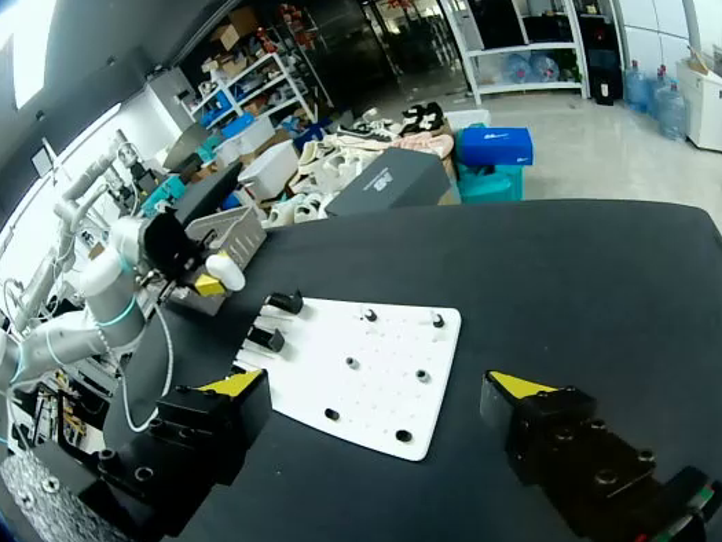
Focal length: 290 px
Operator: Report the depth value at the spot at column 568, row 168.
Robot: Approximately 138.8 cm
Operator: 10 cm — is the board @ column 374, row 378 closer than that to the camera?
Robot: No
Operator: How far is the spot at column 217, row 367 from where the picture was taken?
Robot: Approximately 41.0 cm
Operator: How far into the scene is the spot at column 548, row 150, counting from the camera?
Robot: Approximately 157.6 cm
